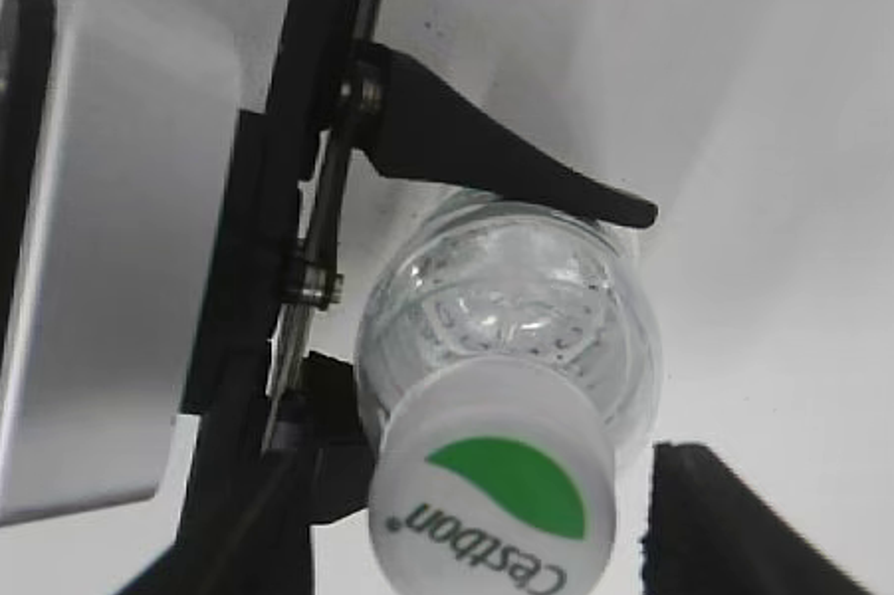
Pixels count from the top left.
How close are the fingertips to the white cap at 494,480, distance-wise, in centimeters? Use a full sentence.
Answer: The white cap at 494,480 lies roughly 0.7 centimeters from the fingertips.
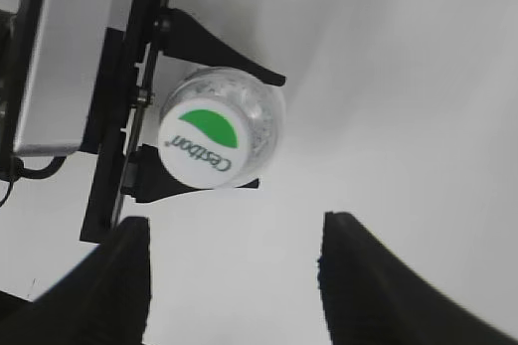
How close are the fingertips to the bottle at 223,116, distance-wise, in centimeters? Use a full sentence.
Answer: The bottle at 223,116 lies roughly 5.4 centimeters from the fingertips.
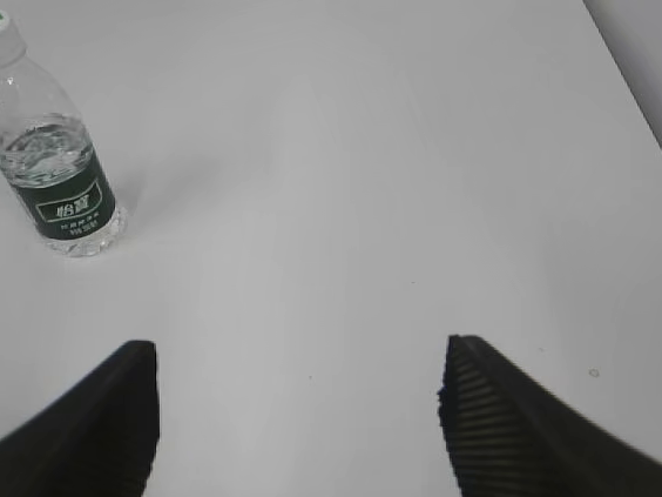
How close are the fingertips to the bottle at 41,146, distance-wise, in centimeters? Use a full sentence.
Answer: The bottle at 41,146 lies roughly 30.2 centimeters from the fingertips.
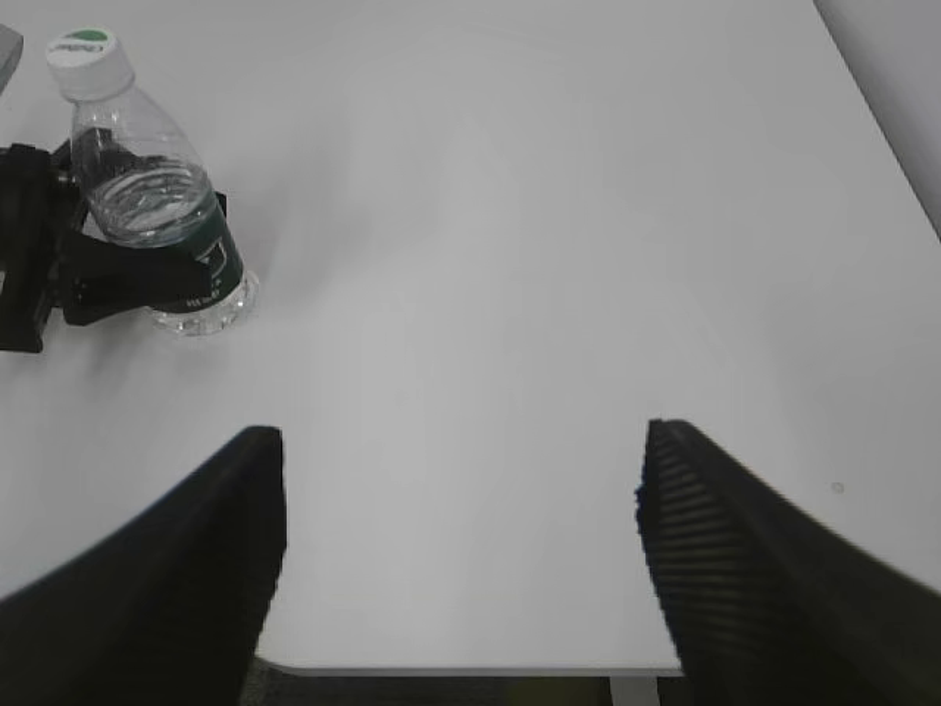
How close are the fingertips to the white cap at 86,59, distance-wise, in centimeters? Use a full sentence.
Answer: The white cap at 86,59 lies roughly 28.8 centimeters from the fingertips.
